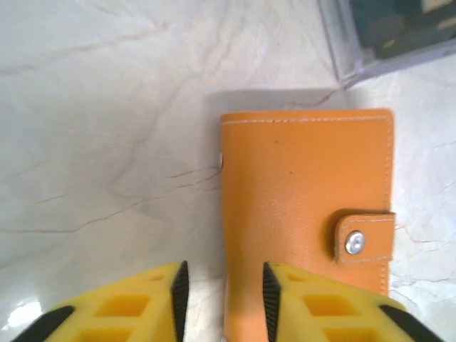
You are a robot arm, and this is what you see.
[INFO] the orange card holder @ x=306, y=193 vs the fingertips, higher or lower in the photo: higher
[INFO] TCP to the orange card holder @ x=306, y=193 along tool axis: 1 in
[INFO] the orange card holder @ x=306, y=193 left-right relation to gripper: right
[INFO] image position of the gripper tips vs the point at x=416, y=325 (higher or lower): higher
